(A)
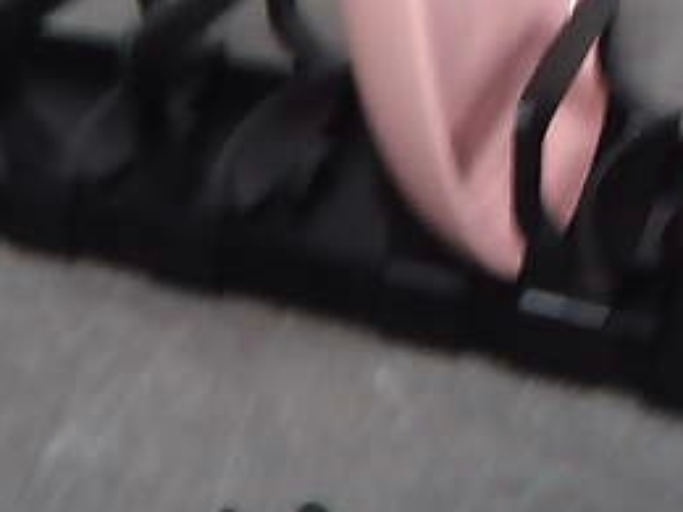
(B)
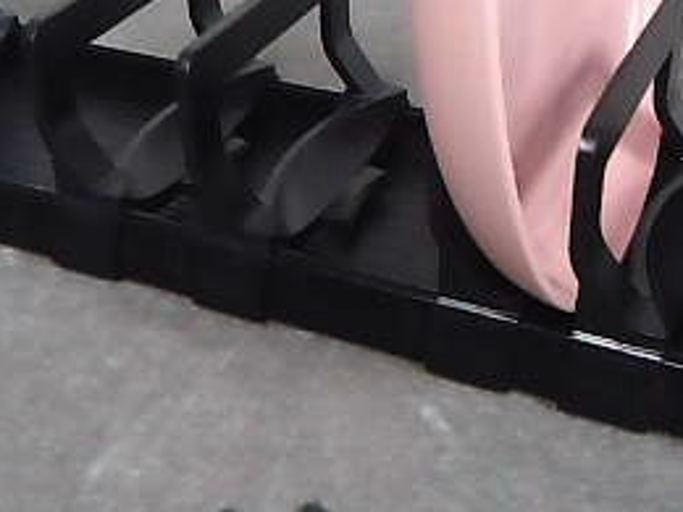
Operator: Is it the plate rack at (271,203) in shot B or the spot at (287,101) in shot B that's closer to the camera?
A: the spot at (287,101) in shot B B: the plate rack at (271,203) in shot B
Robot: B
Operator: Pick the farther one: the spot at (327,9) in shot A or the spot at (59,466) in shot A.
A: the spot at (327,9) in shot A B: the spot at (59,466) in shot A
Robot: A
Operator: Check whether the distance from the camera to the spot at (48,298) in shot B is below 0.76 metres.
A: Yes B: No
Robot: A
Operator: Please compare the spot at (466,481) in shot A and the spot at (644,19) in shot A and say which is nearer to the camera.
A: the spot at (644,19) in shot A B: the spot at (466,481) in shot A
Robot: B
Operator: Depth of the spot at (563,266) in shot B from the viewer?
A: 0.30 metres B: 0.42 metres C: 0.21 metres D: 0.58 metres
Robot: A
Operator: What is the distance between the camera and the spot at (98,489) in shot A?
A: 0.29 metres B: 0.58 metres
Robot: A
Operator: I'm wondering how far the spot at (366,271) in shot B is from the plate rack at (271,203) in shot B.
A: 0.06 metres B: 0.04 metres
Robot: B
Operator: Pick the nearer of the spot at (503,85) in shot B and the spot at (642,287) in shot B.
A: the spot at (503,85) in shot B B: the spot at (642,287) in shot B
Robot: A
